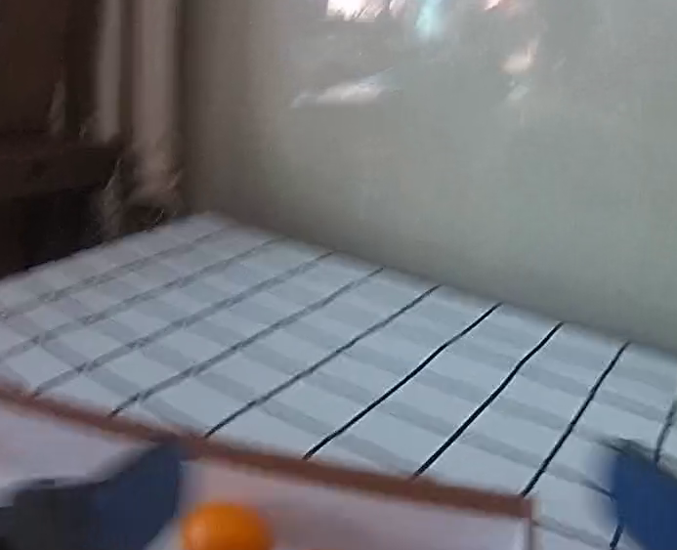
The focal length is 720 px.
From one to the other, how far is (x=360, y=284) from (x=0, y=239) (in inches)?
12.29

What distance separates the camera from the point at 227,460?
26.1 centimetres

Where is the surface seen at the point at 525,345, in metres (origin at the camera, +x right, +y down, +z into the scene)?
(0.117, 0.045, 0.450)

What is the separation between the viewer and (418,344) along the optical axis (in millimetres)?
444

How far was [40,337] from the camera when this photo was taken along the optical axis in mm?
421

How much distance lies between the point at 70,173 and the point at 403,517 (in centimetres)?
46.4

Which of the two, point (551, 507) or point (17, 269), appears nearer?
point (551, 507)

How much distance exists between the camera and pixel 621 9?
0.435 meters

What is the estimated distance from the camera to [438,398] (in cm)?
38.9

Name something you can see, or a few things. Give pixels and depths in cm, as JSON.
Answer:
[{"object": "small round orange", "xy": [225, 540], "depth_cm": 24.3}, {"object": "black grid", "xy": [317, 335], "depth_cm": 44.9}]

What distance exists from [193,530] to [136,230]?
48.3cm

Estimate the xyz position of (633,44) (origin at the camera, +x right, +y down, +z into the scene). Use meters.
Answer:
(0.192, -0.153, 0.438)

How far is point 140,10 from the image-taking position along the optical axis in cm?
61.9

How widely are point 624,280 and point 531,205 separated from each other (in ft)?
0.281

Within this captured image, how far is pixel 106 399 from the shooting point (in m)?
0.366

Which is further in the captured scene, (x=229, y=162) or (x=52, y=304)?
(x=229, y=162)

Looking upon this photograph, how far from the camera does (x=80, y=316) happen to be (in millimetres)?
450

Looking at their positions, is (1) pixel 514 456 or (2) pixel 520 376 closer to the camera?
(1) pixel 514 456
